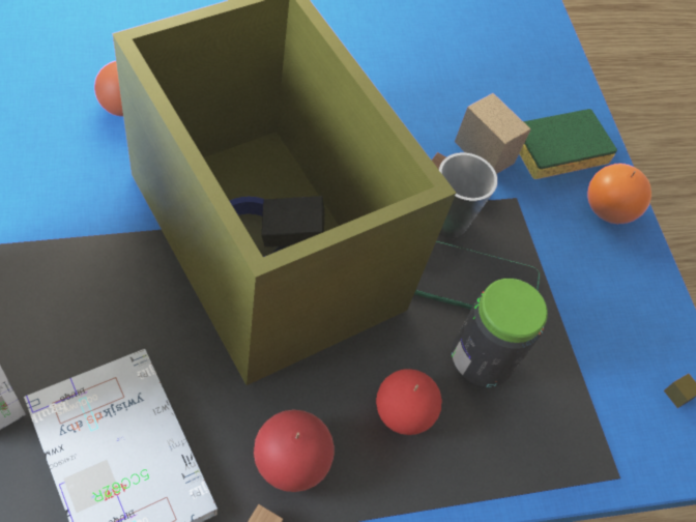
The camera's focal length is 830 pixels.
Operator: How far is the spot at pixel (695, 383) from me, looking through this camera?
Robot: 89.9cm
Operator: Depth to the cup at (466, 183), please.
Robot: 97.1cm
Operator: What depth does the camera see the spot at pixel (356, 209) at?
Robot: 90.6cm
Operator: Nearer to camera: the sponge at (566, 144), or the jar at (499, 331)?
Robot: The jar
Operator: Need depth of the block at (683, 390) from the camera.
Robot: 89.3cm
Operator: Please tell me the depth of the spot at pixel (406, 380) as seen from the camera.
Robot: 81.4cm
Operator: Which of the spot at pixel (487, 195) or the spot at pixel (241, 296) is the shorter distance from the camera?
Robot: The spot at pixel (241, 296)
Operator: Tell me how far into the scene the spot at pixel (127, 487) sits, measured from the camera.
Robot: 75.8cm
